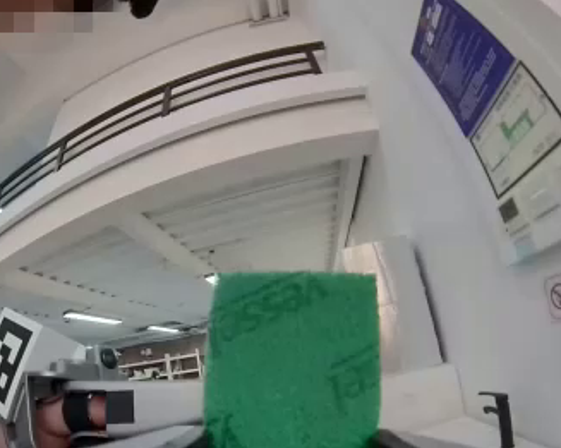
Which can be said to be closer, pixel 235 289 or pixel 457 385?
pixel 235 289

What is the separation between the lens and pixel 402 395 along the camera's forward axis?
2.919ft

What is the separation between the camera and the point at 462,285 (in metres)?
0.901

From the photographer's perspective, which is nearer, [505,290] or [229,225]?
[505,290]

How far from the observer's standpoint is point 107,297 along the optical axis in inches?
145.57

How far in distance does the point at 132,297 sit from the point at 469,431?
4685mm

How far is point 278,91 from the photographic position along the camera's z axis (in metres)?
1.724

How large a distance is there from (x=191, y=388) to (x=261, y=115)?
1.848 metres

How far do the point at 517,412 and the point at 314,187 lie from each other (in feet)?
7.613

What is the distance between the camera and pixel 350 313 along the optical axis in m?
0.091

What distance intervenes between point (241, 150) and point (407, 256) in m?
1.172

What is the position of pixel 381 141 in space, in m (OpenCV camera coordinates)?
(0.618, -0.536, 1.604)

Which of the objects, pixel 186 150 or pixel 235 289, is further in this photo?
pixel 186 150

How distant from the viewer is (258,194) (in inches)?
99.84

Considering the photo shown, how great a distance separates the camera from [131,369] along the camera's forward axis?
5.329 m

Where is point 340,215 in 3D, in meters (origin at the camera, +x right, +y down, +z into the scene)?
(0.643, -0.106, 2.810)

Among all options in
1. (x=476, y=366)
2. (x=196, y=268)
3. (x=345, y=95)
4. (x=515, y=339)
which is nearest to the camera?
(x=515, y=339)

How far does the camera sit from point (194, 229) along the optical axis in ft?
9.253

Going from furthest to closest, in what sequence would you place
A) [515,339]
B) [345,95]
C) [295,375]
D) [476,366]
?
[345,95], [476,366], [515,339], [295,375]

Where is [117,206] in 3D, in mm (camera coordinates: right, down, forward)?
(-1182, -178, 1783)

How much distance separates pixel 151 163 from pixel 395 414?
82.04 inches

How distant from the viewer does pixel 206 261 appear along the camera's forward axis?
11.862ft

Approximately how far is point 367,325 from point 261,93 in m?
1.892
